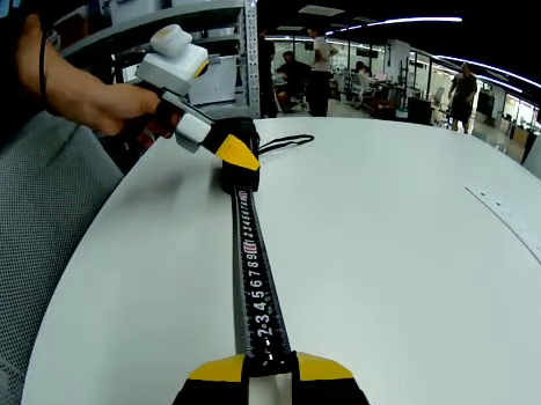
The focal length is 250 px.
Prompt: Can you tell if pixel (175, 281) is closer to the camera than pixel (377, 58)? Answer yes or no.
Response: yes

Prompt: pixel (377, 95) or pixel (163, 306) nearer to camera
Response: pixel (163, 306)

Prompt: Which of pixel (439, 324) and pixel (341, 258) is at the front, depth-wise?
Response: pixel (439, 324)

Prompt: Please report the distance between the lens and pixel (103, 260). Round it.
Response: about 20 cm

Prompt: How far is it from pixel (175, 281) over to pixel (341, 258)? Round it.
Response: about 14 cm

